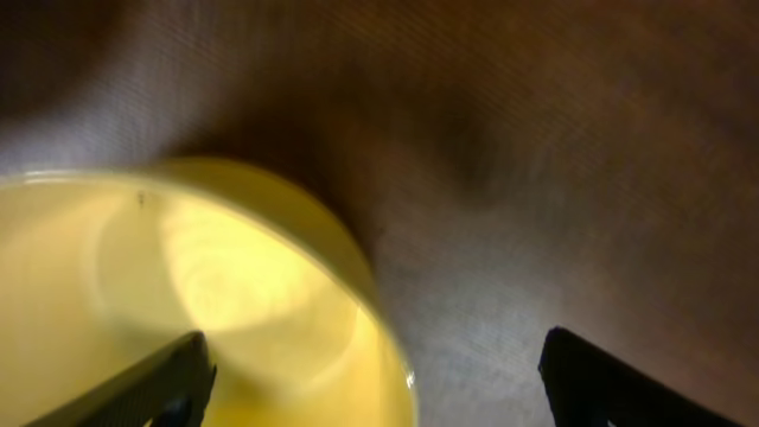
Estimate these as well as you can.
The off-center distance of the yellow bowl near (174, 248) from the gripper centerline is 2.6 inches left.
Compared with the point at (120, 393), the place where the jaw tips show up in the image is higher.
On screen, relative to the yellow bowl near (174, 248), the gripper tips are lower.
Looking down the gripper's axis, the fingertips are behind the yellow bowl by 1.4 inches.
